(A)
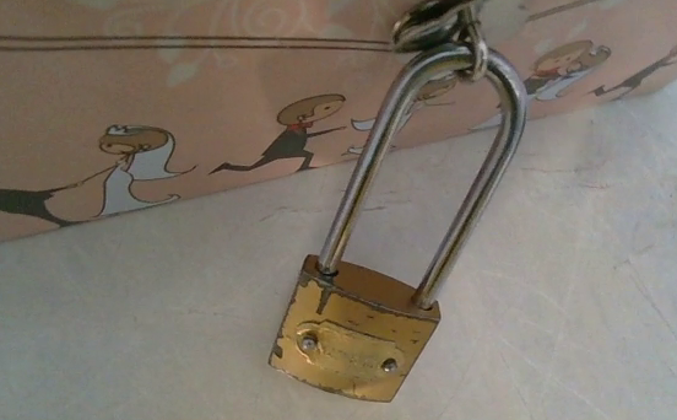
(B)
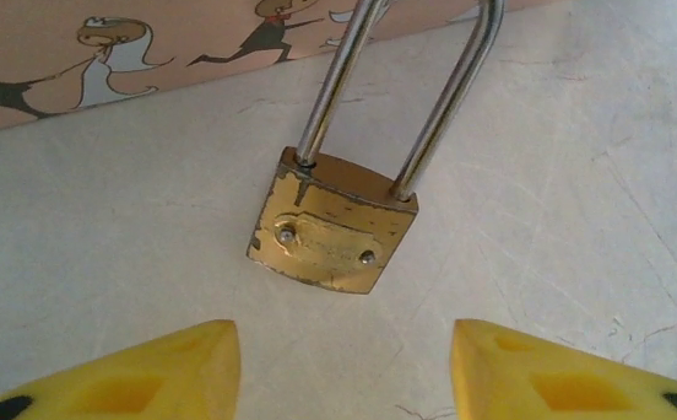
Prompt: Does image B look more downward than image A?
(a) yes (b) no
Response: a

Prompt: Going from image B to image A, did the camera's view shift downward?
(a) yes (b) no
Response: b

